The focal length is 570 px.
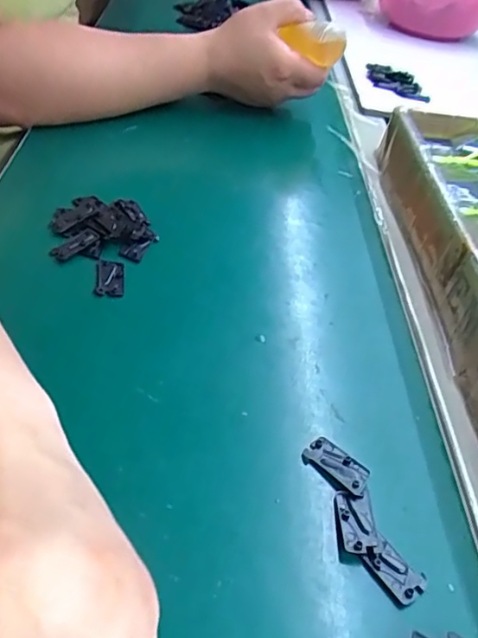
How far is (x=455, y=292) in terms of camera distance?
360mm

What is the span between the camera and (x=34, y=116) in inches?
19.28

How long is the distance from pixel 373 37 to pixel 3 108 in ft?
1.953

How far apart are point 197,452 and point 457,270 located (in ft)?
0.657

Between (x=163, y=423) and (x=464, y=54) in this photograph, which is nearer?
(x=163, y=423)

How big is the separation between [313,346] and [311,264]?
85 mm

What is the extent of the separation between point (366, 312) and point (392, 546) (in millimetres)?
162

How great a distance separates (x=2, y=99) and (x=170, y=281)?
0.226 metres

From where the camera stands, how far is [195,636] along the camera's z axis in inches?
8.53

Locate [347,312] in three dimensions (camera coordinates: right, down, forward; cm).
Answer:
(7.0, -0.4, 37.2)

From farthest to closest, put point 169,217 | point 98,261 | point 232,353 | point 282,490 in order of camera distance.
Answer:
point 169,217, point 98,261, point 232,353, point 282,490

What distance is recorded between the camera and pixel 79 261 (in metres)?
0.376

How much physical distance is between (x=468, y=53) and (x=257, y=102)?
411mm

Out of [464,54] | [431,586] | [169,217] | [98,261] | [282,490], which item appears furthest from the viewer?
[464,54]

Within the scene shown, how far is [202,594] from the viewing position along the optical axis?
23.0 centimetres

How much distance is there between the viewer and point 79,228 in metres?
0.394

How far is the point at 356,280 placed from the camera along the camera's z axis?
395 mm

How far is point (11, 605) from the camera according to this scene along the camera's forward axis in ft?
0.376

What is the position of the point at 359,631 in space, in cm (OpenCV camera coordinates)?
(4.8, 12.5, 22.7)

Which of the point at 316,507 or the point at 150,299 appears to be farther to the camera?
the point at 150,299

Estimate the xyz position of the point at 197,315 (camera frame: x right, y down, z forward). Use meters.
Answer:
(-0.026, -0.002, 0.361)

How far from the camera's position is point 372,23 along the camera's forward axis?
85.0cm

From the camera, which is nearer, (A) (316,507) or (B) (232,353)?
(A) (316,507)
